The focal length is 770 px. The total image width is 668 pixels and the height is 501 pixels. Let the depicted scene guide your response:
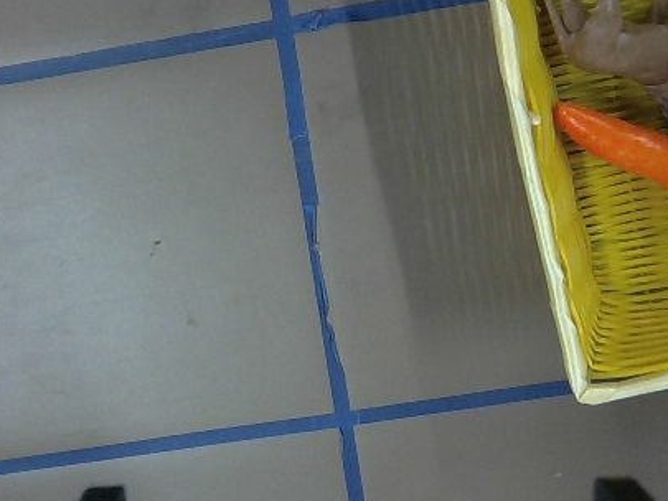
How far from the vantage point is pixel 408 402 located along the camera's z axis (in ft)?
1.544

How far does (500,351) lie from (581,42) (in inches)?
7.21

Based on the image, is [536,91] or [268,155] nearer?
[536,91]

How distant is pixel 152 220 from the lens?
17.22 inches

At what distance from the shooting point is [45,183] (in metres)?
0.430

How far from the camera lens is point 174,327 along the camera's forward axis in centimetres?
45.5

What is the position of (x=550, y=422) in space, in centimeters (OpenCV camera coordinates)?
(13.1, 10.5, 47.6)

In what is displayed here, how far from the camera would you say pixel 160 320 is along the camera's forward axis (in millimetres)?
454

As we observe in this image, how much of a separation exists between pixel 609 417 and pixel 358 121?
23.7cm

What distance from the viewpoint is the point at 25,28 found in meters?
0.407

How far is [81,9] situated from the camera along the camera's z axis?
15.96 inches

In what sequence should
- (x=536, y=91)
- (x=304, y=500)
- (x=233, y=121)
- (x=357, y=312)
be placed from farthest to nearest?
1. (x=304, y=500)
2. (x=357, y=312)
3. (x=233, y=121)
4. (x=536, y=91)

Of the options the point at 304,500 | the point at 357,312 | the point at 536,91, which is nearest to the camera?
the point at 536,91

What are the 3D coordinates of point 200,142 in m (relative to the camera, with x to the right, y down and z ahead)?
(-0.075, -0.061, 0.426)

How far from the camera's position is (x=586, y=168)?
1.390 ft

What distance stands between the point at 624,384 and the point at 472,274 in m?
0.103

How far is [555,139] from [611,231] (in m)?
0.070

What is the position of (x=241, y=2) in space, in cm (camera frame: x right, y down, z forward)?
(-5.0, -13.4, 40.6)

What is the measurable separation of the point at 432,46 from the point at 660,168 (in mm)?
134

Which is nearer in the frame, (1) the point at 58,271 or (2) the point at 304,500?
(1) the point at 58,271

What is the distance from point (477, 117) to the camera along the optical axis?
42.6 cm

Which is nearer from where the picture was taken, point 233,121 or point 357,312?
point 233,121

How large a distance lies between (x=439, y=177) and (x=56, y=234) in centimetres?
22.3
